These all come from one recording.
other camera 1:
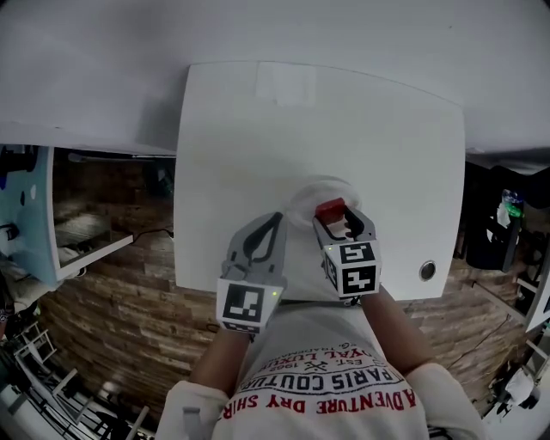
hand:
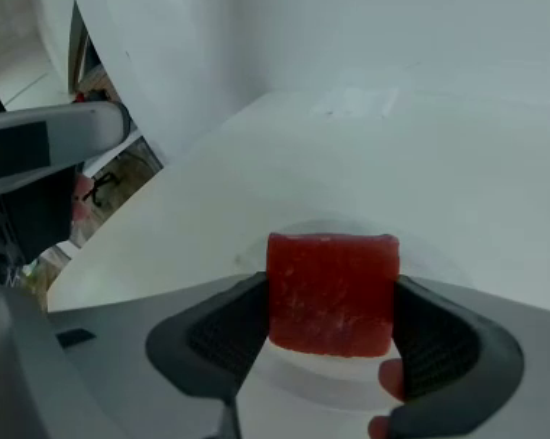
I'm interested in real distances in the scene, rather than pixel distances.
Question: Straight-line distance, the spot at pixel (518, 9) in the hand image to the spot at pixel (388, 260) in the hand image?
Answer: 0.343 meters

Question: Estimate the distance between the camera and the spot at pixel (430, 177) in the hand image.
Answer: 0.175 meters

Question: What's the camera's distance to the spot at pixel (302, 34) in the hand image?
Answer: 0.305 meters

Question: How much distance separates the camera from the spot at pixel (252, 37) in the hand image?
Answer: 0.374 meters

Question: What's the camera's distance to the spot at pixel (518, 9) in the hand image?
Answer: 0.072 meters

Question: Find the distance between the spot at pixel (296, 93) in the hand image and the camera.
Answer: 0.391 meters

